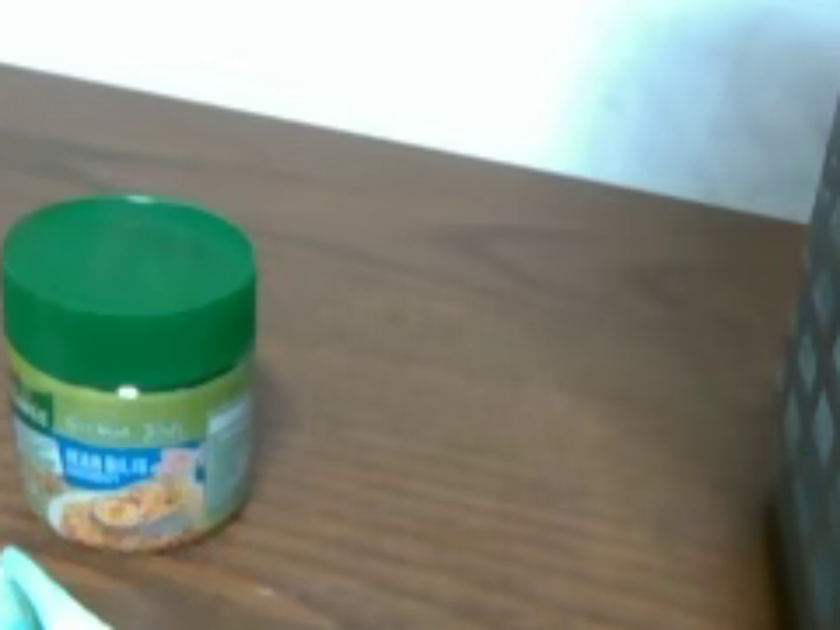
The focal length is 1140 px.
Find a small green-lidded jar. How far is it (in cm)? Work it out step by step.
Location: (127, 267)
Edge pixels: (131, 197), (131, 551)
Size in the image = 551 - 197 = 354 px
Actual size ≈ 10.0 cm
Distance = focal length * actual size / size in the image = 1140 * 10.0 / 354 = 32.2 cm
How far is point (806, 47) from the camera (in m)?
0.564
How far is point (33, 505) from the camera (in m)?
0.327
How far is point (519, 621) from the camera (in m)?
0.343
